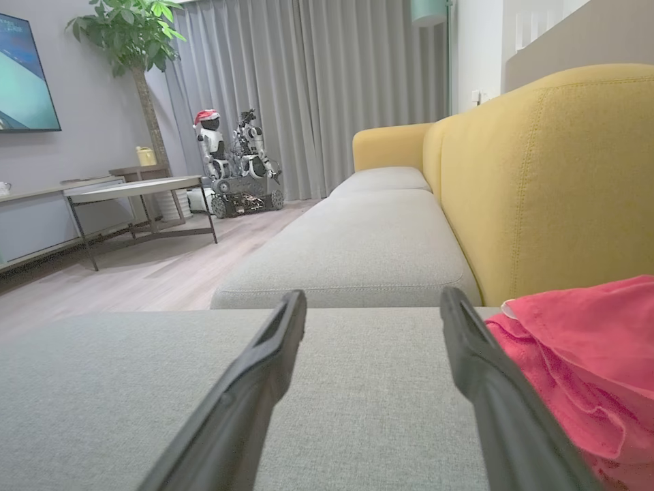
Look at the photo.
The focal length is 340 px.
What is the depth value of the point at column 287, row 163? (in meters)

3.95 meters.

What is the depth value of the leafy potted plant at column 129, row 34? (in meters)

2.99 meters.

What is the depth value of the point at column 356, row 252? (in meters)

0.74 meters.

What is the depth value of the point at column 166, row 241? (in meters)

2.75 meters.

What is the depth value of the point at column 150, row 429? (in meters)

0.29 meters.

What is the depth value of the point at column 420, row 52? (in meters)

3.35 meters.

For this image, determine the depth of the point at column 60, row 187. (in meters)

2.40 meters.

